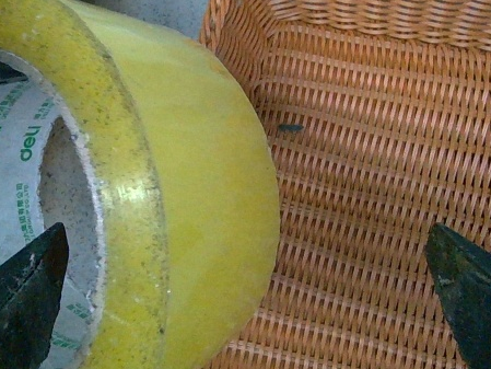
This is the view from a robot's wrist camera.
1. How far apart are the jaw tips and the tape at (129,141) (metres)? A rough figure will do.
About 0.04 metres straight-line.
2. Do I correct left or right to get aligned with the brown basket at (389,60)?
Right.
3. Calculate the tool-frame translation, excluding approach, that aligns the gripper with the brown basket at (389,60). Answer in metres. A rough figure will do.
You'd move 0.12 metres to the right and 0.04 metres down.
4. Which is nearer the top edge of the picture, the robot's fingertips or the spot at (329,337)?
The robot's fingertips are closer to the top edge than the spot at (329,337).
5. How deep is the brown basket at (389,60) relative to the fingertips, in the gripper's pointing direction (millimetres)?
Roughly 213 millimetres ahead of the tips.
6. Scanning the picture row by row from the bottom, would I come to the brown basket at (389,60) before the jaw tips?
No.
